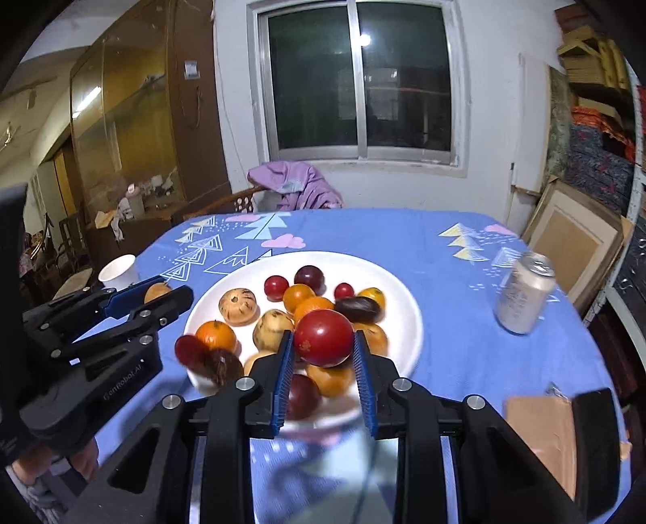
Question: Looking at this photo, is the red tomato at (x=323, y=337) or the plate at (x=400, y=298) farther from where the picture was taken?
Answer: the plate

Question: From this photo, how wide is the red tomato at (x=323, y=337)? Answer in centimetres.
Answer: 2.8 centimetres

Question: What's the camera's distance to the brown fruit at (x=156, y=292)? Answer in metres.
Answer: 0.146 metres

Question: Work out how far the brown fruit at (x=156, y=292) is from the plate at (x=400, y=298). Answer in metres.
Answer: 0.245 metres

